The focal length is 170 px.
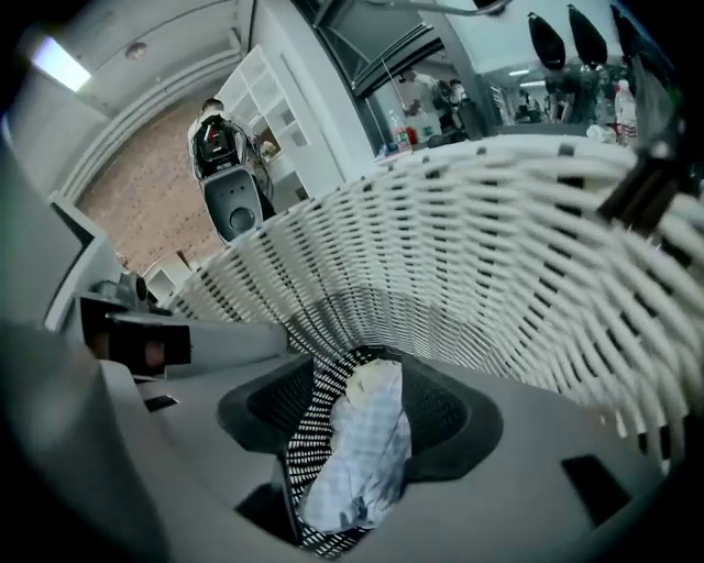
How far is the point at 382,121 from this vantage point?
1.156 meters

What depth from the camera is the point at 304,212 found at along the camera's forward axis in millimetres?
205

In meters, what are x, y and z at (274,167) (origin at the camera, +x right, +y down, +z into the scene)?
(-0.535, -0.724, 0.984)

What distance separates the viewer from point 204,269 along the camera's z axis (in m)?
0.163

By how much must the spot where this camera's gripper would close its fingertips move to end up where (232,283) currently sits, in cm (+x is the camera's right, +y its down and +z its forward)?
(-14.8, -3.8, 8.3)

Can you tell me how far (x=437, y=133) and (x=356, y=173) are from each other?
2.327 feet

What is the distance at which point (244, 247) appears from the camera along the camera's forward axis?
0.188 m

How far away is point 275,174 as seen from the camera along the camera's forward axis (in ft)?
3.334

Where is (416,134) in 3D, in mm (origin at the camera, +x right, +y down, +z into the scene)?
(506, -1070, 1029)

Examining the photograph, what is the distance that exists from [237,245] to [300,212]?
91 millimetres

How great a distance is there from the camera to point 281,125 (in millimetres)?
1147

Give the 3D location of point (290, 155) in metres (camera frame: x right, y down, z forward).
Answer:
(-0.399, -0.766, 0.930)

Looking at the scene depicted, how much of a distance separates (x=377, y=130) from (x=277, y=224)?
5.112 feet

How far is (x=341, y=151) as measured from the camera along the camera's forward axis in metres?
1.212

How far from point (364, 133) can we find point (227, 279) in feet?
5.137

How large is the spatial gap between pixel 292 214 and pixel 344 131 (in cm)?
138.6

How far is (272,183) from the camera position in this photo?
42.21 inches

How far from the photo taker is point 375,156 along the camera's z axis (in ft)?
4.169

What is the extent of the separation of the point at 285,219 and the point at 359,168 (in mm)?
1342
